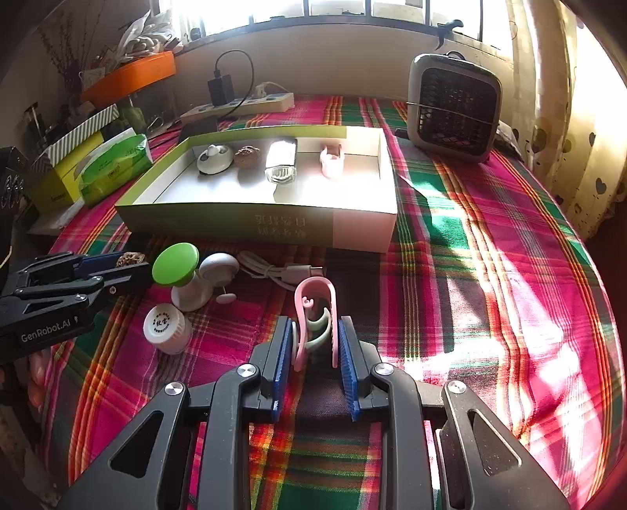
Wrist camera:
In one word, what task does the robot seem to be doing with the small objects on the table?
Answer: Sorting
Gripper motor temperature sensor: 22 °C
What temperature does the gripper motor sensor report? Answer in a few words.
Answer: 22 °C
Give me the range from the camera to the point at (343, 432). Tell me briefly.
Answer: The point at (343, 432) sits about 0.093 meters away.
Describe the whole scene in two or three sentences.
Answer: A robot gripper with blue-lined fingers holds a pink, loop-shaped object over a table covered with a bright plaid cloth. Behind it is an open, shallow box with a few small items inside, and other small objects and a white cable lie in front of the box. A second robot arm reaches in from the left, and sunlight falls across the cloth from the window side.
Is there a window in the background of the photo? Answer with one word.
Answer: Yes
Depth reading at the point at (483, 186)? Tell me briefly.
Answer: 0.212 meters or so.
